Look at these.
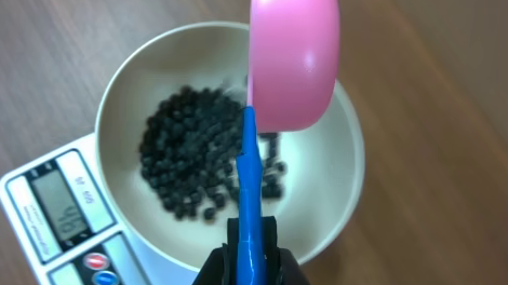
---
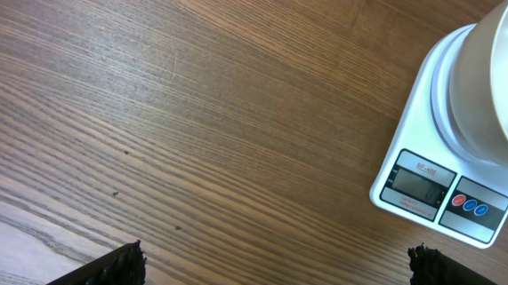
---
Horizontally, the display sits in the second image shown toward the right.
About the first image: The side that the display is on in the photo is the left.
